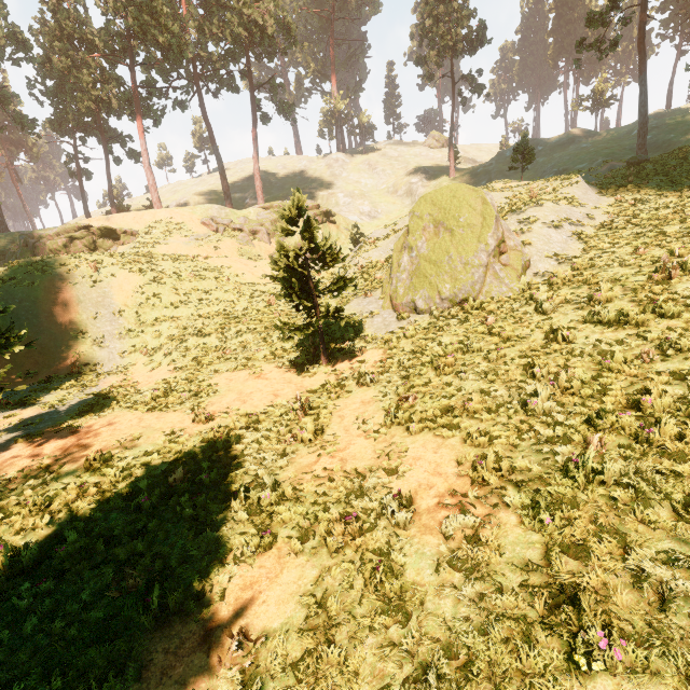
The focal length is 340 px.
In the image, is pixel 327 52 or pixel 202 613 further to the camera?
pixel 327 52

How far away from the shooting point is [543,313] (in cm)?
1039

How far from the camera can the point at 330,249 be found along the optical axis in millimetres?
12461

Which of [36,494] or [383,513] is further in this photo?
[36,494]

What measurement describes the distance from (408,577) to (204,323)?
1682 cm

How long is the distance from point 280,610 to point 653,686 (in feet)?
12.5

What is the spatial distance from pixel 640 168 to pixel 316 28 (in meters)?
72.5

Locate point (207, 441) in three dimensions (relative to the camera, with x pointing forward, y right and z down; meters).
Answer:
(8.85, -3.53, 2.48)

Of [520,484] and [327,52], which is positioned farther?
[327,52]

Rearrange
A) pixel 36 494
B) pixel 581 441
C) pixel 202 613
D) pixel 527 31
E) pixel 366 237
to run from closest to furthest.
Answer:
pixel 202 613 → pixel 581 441 → pixel 36 494 → pixel 366 237 → pixel 527 31

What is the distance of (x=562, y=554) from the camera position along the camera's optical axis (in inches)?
161

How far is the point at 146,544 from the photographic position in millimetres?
5887

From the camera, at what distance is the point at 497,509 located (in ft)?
16.3

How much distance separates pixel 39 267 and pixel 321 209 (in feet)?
89.4

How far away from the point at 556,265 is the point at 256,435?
1241cm

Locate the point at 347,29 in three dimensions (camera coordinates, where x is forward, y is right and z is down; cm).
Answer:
(7206, 56, -6587)

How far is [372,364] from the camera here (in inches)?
458

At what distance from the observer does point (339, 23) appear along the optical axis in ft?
243

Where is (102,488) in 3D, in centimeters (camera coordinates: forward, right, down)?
(737, -517, 307)

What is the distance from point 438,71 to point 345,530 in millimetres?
96575

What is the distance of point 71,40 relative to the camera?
3622 centimetres

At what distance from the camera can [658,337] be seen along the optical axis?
7707 millimetres

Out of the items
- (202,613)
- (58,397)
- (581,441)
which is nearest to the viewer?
(202,613)
